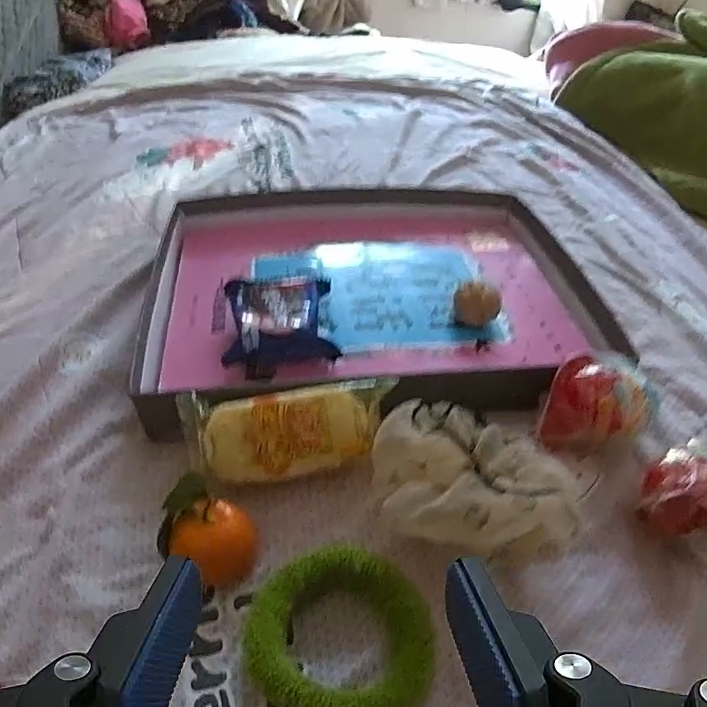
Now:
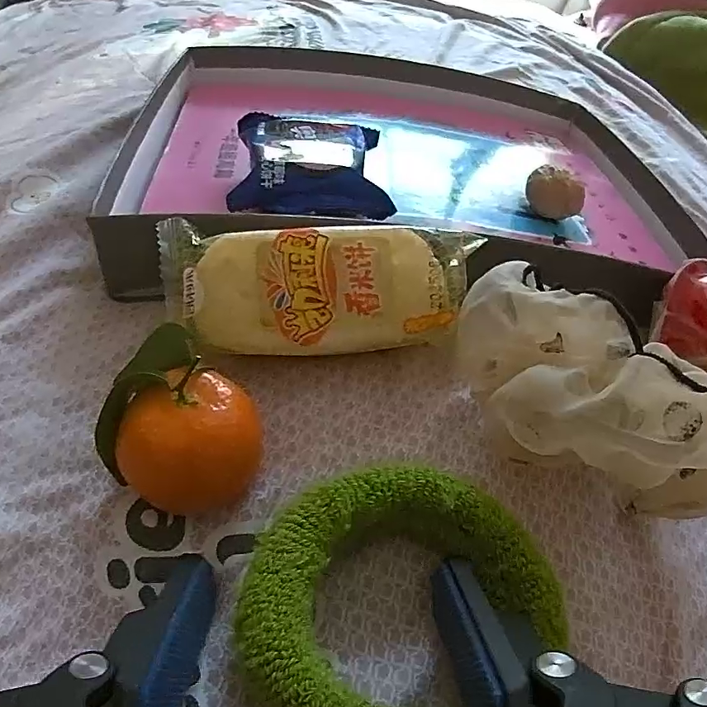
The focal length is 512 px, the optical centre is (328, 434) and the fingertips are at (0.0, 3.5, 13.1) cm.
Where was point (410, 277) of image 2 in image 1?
[341, 423]
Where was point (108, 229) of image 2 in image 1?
[141, 400]
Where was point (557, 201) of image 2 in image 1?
[475, 313]
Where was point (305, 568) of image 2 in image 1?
[278, 611]
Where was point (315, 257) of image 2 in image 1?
[278, 418]
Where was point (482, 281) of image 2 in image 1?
[386, 422]
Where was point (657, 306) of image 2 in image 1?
[544, 396]
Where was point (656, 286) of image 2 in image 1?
[548, 378]
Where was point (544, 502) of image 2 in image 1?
[436, 561]
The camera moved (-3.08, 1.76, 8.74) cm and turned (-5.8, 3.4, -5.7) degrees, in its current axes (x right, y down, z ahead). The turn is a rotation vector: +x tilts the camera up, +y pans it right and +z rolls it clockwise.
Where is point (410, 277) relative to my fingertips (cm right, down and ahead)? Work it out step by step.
In image 1: (341, 423)
Lens distortion: small
With the camera's turn undone = (341, 423) rotated by (5.8, -3.4, 5.7) degrees = (314, 371)
Parallax in x = 314 - 410 = -96 px
Pixels from centre = 314 - 328 = -14 px
Depth = (focal length · move right - pixels from centre · move ahead) / parallax = (512 · (-3.08) - (-14) · 8.74) / (-96) = (-1576.96 - (-122.36)) / (-96) = -1454.6 / (-96) = 15.2 cm
Right of the camera ≈ 2.5 cm
Down from the camera ≈ -4.9 cm
Offset = (right, down, depth) - fingertips = (2.5, -4.9, 15.2) - (0.0, 3.5, 13.1) = (2.5, -8.4, 2.1) cm
Is that point where the fingertips would close? no
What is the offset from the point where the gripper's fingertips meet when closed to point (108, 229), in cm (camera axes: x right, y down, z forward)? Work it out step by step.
In image 1: (141, 400)
Lens distortion: too large to triangulate
Estimated depth ≈ 15.3 cm
Right of the camera ≈ -7.5 cm
Down from the camera ≈ -7.0 cm
Offset = (right, down, depth) - fingertips = (-7.5, -7.0, 15.3) - (0.0, 3.5, 13.1) = (-7.5, -10.5, 2.2) cm
Is that point where the fingertips would close? no
